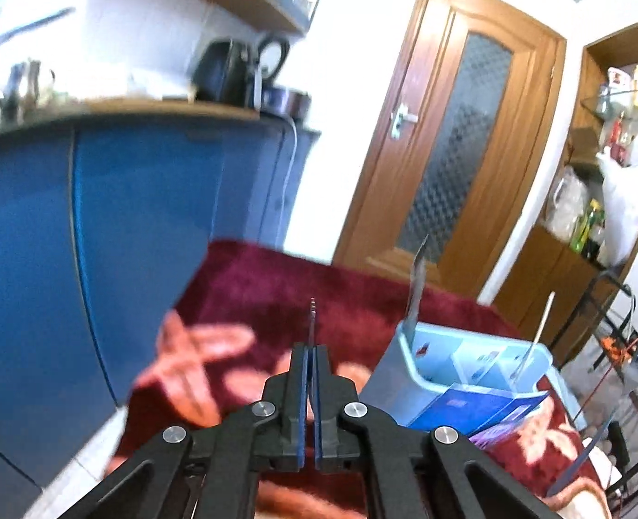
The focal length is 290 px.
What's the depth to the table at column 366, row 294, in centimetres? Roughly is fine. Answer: around 44 centimetres
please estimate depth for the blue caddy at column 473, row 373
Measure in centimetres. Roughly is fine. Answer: around 23 centimetres
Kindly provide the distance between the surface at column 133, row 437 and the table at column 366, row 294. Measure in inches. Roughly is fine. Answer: around 14 inches
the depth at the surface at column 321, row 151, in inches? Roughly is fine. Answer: around 57 inches
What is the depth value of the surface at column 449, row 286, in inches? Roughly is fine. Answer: around 59 inches
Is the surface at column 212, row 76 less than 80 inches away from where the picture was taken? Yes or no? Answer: yes
